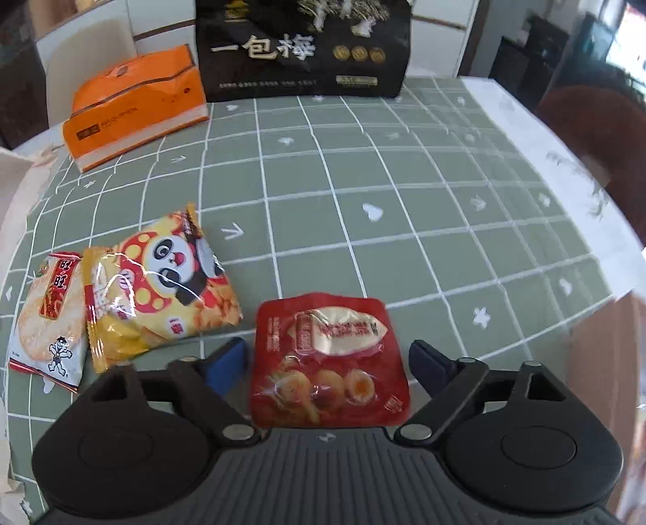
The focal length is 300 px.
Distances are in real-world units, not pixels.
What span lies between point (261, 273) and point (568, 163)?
0.423 m

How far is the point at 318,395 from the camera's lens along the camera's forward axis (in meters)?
0.136

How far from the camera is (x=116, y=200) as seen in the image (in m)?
0.215

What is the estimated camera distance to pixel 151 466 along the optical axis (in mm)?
42

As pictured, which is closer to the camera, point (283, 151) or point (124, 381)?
point (124, 381)

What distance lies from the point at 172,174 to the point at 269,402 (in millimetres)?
208

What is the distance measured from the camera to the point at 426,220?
21.9 centimetres

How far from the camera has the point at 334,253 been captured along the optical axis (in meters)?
0.199

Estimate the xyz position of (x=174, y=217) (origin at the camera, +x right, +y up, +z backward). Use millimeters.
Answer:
(-94, 34, -170)

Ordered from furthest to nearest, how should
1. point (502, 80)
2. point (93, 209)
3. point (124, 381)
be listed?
point (502, 80) → point (93, 209) → point (124, 381)

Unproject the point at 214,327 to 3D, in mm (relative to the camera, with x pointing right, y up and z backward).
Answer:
(-61, -30, -156)

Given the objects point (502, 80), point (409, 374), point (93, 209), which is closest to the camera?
point (409, 374)

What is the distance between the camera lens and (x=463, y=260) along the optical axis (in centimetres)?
20.3

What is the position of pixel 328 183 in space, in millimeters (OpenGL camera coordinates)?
(2, 70, -232)

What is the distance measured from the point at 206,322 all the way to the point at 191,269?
0.102ft

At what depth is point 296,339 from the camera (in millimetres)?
152

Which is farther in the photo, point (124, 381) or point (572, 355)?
point (572, 355)

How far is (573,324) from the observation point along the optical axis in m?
0.179

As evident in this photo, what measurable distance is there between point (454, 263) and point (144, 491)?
0.693 feet

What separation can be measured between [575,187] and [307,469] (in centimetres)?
41.5

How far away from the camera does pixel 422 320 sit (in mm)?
178

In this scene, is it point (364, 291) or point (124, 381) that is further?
point (364, 291)

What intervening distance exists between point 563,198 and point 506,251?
151mm
